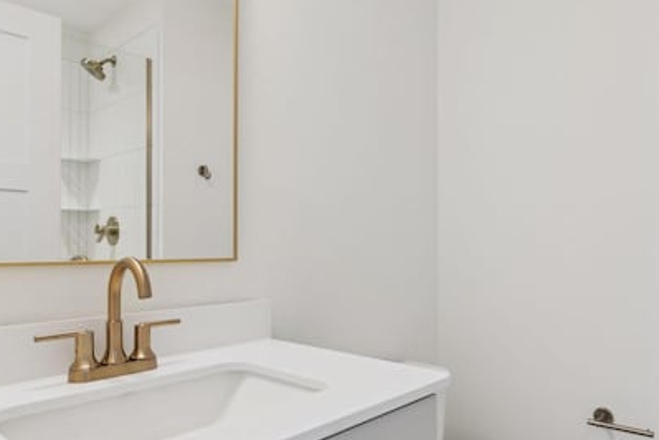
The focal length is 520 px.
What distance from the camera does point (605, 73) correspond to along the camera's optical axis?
1.46 meters

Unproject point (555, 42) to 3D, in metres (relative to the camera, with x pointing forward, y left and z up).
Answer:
(1.56, -0.69, 0.54)

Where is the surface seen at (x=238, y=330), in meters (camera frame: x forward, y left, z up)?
(1.18, 0.20, -0.25)

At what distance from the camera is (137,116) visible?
3.69 ft

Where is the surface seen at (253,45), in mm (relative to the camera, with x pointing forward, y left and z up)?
(1331, 179, 422)

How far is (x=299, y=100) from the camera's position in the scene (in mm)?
1418

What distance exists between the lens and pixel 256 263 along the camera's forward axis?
4.21 feet

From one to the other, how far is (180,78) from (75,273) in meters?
0.48

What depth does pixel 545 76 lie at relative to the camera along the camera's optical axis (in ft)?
5.18

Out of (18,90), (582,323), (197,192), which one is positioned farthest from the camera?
(582,323)

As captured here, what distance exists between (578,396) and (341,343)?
733 millimetres

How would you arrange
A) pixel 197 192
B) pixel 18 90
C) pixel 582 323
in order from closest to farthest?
pixel 18 90 → pixel 197 192 → pixel 582 323

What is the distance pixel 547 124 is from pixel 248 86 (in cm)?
90

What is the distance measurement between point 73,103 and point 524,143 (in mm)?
1243

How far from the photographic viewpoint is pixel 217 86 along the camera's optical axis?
125 cm

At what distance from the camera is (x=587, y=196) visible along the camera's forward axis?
1.47 m

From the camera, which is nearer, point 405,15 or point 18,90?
point 18,90

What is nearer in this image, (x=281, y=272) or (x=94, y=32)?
(x=94, y=32)

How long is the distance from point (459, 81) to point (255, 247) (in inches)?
38.9

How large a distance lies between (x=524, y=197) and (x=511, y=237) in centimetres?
13

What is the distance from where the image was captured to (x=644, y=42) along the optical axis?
4.56 ft

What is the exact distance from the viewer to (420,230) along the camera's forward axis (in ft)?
5.77

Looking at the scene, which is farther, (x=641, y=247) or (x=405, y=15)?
(x=405, y=15)
